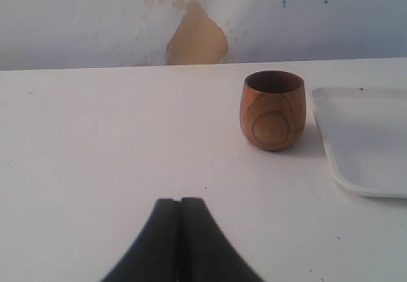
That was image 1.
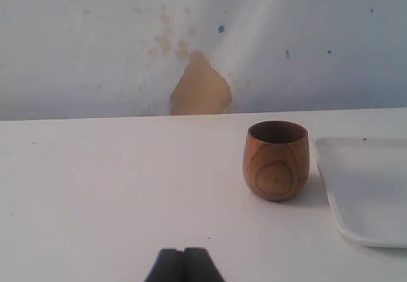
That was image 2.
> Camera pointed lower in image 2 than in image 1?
no
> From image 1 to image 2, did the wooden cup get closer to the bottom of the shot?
yes
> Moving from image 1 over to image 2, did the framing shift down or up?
up
